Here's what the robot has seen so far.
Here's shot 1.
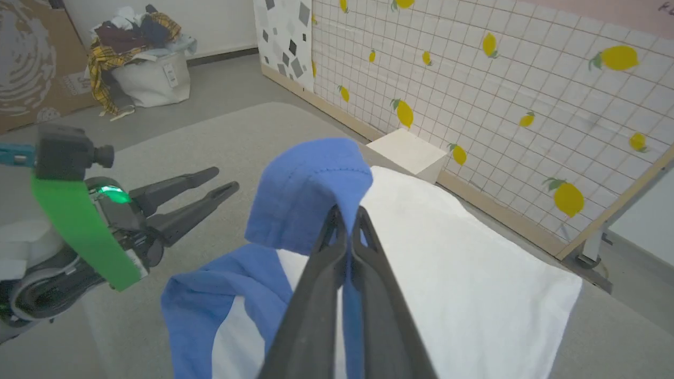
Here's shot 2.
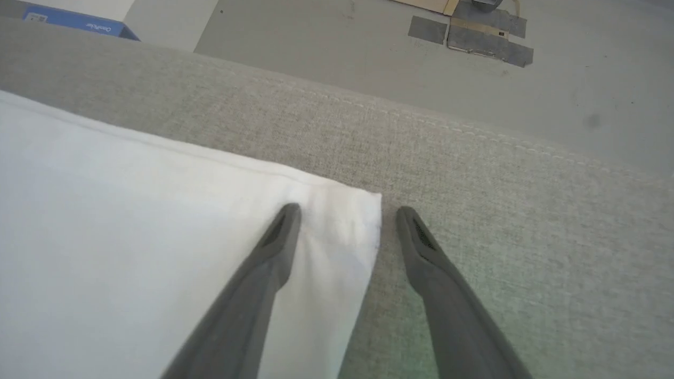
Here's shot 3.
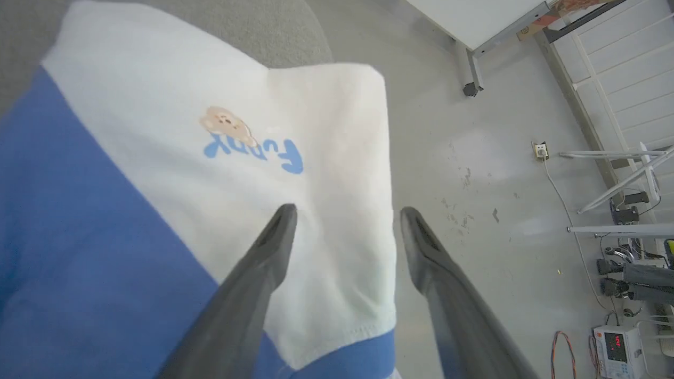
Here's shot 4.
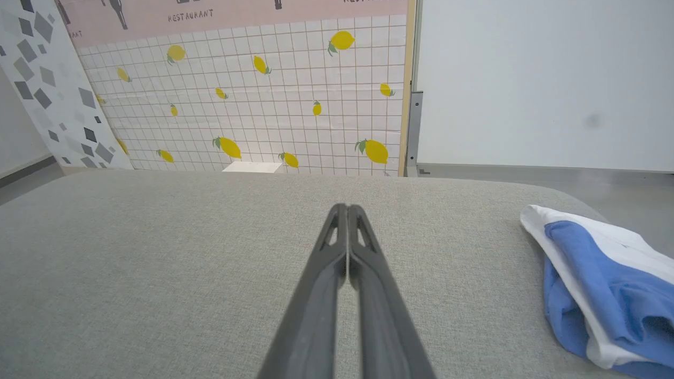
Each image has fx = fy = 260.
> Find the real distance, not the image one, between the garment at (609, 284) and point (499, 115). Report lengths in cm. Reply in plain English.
Taking depth into account, the garment at (609, 284) and point (499, 115) are 86.4 centimetres apart.
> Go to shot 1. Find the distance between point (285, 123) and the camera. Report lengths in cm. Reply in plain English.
In camera coordinates, point (285, 123) has a depth of 60.8 centimetres.
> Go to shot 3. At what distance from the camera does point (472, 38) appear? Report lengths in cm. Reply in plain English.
The picture puts point (472, 38) at a depth of 99.0 centimetres.
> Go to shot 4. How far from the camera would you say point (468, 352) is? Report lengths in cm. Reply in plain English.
The range from the camera to point (468, 352) is 19.7 centimetres.
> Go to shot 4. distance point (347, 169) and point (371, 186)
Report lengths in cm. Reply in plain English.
The segment joining point (347, 169) and point (371, 186) has a length of 57.7 centimetres.
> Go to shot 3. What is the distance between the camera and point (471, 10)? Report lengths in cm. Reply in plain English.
The distance between the lens and point (471, 10) is 89.9 centimetres.
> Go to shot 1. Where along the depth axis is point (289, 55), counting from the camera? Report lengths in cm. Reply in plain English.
The distance from the camera to point (289, 55) is 140.2 centimetres.
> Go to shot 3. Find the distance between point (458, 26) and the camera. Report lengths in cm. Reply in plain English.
The distance between the lens and point (458, 26) is 96.1 centimetres.
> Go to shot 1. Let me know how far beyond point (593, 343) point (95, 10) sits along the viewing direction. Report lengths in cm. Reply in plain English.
Depth-wise, point (95, 10) exceeds point (593, 343) by 95.5 centimetres.
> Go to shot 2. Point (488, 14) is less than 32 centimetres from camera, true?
no
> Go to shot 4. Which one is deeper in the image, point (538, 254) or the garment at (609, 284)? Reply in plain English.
Of the two, the garment at (609, 284) and point (538, 254), the farther is point (538, 254).
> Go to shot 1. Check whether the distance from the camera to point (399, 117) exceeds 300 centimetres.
no
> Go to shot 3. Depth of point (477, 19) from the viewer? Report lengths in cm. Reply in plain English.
Point (477, 19) lies at roughly 92.6 centimetres from the camera.
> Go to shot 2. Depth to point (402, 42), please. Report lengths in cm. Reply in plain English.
Seen from the camera, point (402, 42) lies at a depth of 53.1 centimetres.
